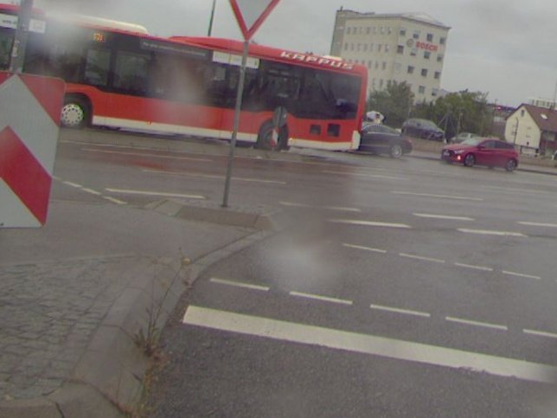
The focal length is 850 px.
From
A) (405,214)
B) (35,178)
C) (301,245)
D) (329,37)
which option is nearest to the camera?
(35,178)

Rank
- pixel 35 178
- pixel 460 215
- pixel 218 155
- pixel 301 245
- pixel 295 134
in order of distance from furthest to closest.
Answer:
pixel 295 134, pixel 218 155, pixel 460 215, pixel 301 245, pixel 35 178

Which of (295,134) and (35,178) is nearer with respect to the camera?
(35,178)

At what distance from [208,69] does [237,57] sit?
104cm

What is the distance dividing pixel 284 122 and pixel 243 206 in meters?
13.6

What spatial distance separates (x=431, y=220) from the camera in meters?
15.8

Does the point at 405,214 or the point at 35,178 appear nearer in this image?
the point at 35,178

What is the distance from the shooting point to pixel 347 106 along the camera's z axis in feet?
92.6

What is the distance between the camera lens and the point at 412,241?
495 inches

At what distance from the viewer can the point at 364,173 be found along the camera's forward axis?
2482 cm

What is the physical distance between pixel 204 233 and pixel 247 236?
2.32ft

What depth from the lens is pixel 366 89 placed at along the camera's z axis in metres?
28.6

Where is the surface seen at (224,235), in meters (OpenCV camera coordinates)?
(-0.57, 0.28, 10.15)

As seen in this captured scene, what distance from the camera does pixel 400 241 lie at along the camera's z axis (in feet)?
40.4

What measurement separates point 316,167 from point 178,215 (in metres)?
13.6

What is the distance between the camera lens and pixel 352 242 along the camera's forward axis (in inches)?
453

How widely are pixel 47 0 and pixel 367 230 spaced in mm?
5925

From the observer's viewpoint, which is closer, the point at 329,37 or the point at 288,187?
the point at 329,37

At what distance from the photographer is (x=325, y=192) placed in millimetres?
18077

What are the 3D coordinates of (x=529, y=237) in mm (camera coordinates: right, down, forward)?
(4655, 553, 15531)

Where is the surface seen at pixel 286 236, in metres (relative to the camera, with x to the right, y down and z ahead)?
(0.13, 0.32, 11.11)

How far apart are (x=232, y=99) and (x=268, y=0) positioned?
1501cm

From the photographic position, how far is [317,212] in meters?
14.3
